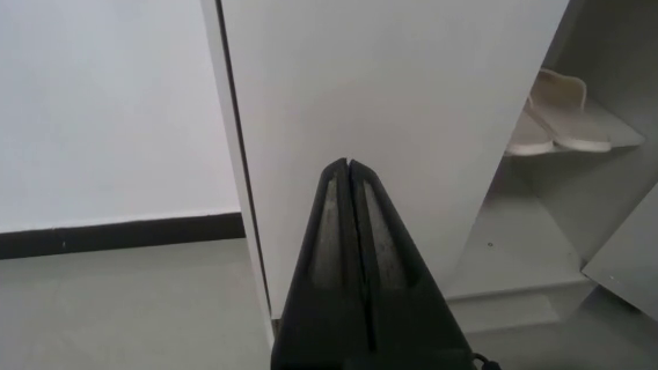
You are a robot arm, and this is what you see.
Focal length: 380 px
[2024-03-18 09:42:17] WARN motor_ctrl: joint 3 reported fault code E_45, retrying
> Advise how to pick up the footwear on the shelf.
Grip one by its strap and lift gently.
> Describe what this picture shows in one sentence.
A dark gripper points toward a white cabinet with an open section, where a pair of pale slippers rests on a shelf, beside a white wall with a black baseboard.
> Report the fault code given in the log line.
E_45
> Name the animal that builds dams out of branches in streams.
The beaver
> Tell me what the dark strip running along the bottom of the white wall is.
It is a black baseboard.
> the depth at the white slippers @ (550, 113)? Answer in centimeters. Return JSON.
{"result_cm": 53.2}
